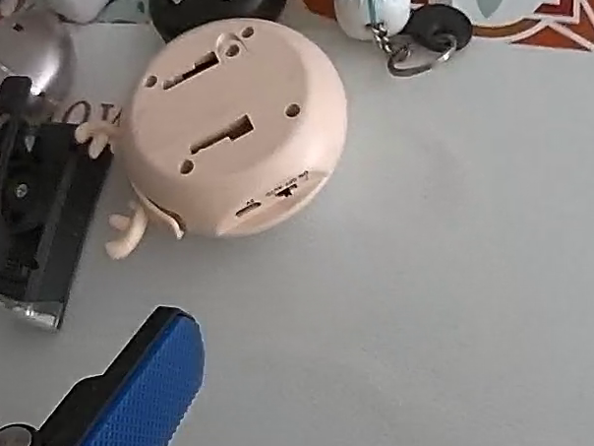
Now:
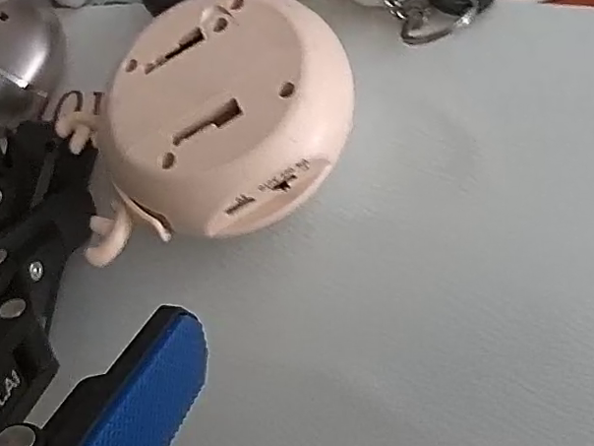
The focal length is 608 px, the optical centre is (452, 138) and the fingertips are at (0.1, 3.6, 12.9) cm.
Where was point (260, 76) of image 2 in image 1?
[269, 97]
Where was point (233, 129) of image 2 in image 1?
[245, 142]
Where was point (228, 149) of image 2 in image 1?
[240, 159]
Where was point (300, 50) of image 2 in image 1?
[304, 77]
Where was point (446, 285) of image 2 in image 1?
[427, 286]
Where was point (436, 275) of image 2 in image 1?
[417, 277]
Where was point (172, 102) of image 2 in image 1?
[190, 116]
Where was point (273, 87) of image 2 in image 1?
[281, 107]
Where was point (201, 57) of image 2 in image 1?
[216, 78]
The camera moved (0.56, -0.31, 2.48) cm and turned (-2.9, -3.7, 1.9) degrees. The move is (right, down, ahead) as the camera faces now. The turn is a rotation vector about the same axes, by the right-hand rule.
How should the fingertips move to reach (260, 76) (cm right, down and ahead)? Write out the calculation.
Same point in image 1: (269, 97)
Lens distortion: small
Corrected for the turn = (269, 97) rotated by (2.9, 3.7, -1.9) degrees = (309, 72)
Disparity in x = 309 - 260 = 49 px
Pixels from centre = 309 - 452 = -143 px
Depth = (focal length * move right - pixels from centre * move ahead) / disparity = (608 * 0.56 - (-143) * 2.48) / 49 = (340.48 - (-354.64)) / 49 = 695.12 / 49 = 14.2 cm
Right of the camera ≈ -4.7 cm
Down from the camera ≈ -1.5 cm
Offset = (right, down, depth) - fingertips = (-4.7, -1.5, 14.2) - (0.1, 3.6, 12.9) = (-4.8, -5.1, 1.3) cm
Would closing now pinch that exact spot? no
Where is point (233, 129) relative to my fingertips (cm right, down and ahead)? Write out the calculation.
Same point in image 1: (245, 142)
Lens distortion: small
Corrected for the turn = (245, 142) rotated by (2.9, 3.7, -1.9) degrees = (288, 118)
Disparity in x = 288 - 233 = 55 px
Pixels from centre = 288 - 452 = -164 px
Depth = (focal length * move right - pixels from centre * move ahead) / disparity = (608 * 0.56 - (-164) * 2.48) / 55 = (340.48 - (-406.72)) / 55 = 747.2 / 55 = 13.6 cm
Right of the camera ≈ -5.1 cm
Down from the camera ≈ -0.2 cm
Offset = (right, down, depth) - fingertips = (-5.1, -0.2, 13.6) - (0.1, 3.6, 12.9) = (-5.2, -3.8, 0.7) cm
Would closing now pinch that exact spot? no
